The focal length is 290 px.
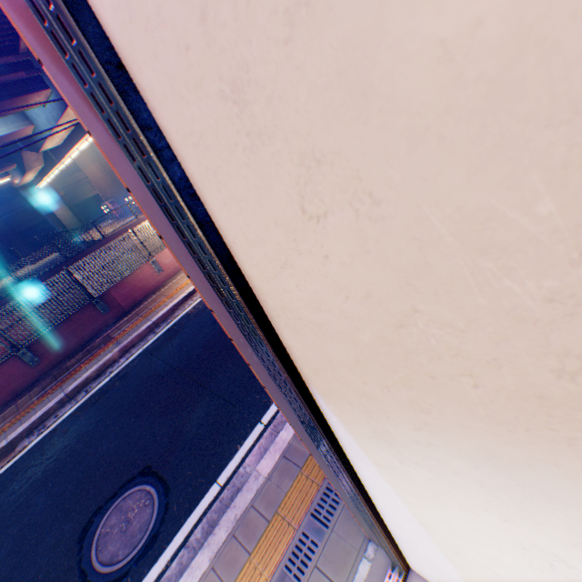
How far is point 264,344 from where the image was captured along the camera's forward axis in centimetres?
110

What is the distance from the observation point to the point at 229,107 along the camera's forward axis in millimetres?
564

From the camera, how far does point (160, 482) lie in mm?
4652

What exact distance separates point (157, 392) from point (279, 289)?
6727 millimetres

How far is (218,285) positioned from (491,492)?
3.61 feet

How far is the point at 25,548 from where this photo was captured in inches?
183

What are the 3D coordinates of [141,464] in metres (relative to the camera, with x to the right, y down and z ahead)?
(-2.61, 3.03, 5.09)

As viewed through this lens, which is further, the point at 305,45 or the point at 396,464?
the point at 396,464

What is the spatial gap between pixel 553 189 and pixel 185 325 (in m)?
8.89

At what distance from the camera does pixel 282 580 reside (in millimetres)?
2959

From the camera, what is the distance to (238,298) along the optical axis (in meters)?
0.97

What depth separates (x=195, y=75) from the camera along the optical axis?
564 mm

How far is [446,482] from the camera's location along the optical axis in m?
1.06

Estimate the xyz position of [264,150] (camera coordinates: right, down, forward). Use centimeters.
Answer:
(-5, -28, 58)

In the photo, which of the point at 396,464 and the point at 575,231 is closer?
the point at 575,231

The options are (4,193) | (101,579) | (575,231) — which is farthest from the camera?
(4,193)

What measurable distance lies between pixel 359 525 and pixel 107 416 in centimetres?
594

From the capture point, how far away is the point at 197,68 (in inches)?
21.6

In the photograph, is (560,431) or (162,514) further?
(162,514)

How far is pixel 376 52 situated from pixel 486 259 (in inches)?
13.1

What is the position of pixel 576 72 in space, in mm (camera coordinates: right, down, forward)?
(282, -215, 287)

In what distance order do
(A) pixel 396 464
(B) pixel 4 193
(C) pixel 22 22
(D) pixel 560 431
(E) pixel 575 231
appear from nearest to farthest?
(E) pixel 575 231 → (D) pixel 560 431 → (C) pixel 22 22 → (A) pixel 396 464 → (B) pixel 4 193

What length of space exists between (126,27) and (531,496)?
1.50 m
